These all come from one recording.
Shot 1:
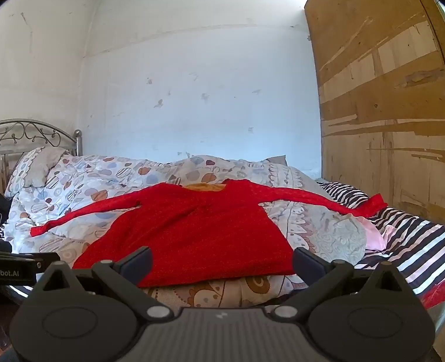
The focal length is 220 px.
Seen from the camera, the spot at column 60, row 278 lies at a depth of 6 centimetres.
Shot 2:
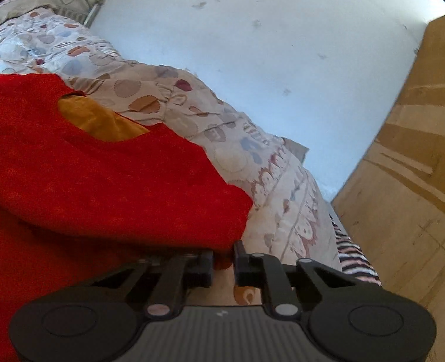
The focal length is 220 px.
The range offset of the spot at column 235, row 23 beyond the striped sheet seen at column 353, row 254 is 69 centimetres.
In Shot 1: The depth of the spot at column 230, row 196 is 67 centimetres.
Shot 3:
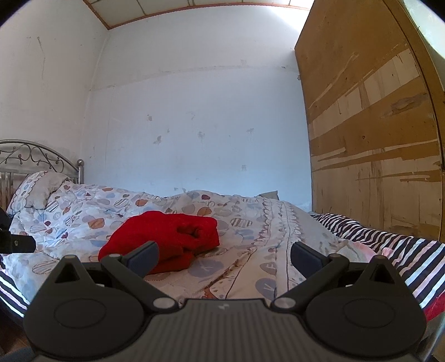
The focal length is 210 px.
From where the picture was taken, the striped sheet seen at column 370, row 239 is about 50 centimetres away.
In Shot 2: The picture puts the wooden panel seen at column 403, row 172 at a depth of 71 centimetres.
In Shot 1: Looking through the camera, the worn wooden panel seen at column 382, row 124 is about 82 centimetres away.
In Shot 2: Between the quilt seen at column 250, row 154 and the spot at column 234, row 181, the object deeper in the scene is the quilt seen at column 250, row 154.
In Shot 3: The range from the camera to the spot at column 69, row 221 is 65 centimetres.
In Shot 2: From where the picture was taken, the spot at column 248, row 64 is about 119 centimetres away.
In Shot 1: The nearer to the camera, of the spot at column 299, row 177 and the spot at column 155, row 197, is the spot at column 155, row 197.
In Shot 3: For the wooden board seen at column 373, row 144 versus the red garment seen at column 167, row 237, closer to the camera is the red garment.
